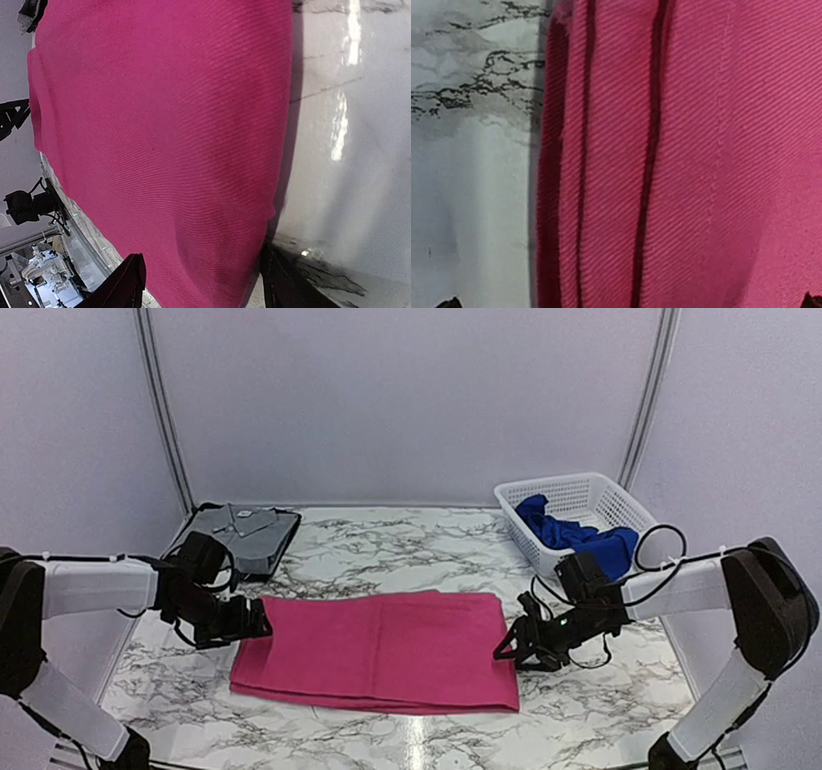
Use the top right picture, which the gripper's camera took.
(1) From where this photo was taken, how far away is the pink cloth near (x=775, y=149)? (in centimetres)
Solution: I'd estimate 12.0 centimetres.
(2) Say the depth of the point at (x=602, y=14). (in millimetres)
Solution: It's about 94 millimetres away.
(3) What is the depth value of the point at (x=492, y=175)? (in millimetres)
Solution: 114 millimetres.
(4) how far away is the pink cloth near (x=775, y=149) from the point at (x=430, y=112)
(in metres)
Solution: roughly 0.106 metres
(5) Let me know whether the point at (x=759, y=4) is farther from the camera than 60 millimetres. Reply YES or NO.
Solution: YES.
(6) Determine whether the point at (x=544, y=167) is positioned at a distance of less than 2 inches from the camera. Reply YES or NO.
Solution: NO.
